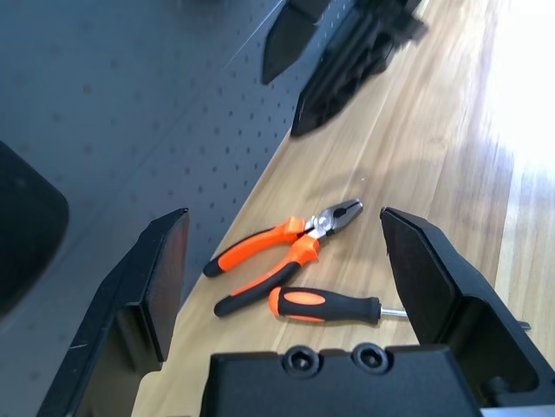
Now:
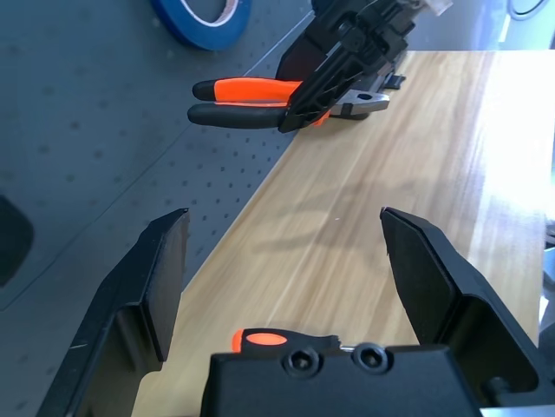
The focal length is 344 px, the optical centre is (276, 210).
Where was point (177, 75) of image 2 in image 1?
[187, 28]
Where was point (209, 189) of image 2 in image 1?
[228, 155]
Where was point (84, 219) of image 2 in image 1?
[103, 193]
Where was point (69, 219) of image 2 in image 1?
[88, 194]
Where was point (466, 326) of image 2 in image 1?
on the gripper
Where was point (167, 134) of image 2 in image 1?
[181, 96]
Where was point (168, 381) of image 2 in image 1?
[203, 355]
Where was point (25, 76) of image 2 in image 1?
[23, 33]
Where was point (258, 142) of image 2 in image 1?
[275, 101]
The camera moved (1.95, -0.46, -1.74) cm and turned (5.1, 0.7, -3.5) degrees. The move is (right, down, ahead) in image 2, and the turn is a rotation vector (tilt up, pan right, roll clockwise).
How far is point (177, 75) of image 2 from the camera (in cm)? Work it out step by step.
In image 1: (187, 28)
Lens distortion: small
Without the rotation = (187, 28) rotated by (-5.1, -0.7, 3.5) degrees = (196, 60)
Shift in x = 196 - 177 = 19 px
Pixels from centre = 196 - 276 = -80 px
Depth = (focal length × move right - pixels from centre × move ahead) / shift = (344 × 1.95 - (-80) × (-1.74)) / 19 = (670.8 - 139.2) / 19 = 531.6 / 19 = 28.0 cm
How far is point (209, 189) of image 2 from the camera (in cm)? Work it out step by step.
In image 1: (228, 155)
Lens distortion: small
Without the rotation = (228, 155) rotated by (-5.1, -0.7, 3.5) degrees = (227, 183)
Shift in x = 227 - 209 = 18 px
Pixels from centre = 227 - 276 = -49 px
Depth = (focal length × move right - pixels from centre × move ahead) / shift = (344 × 1.95 - (-49) × (-1.74)) / 18 = (670.8 - 85.26) / 18 = 585.54 / 18 = 32.5 cm
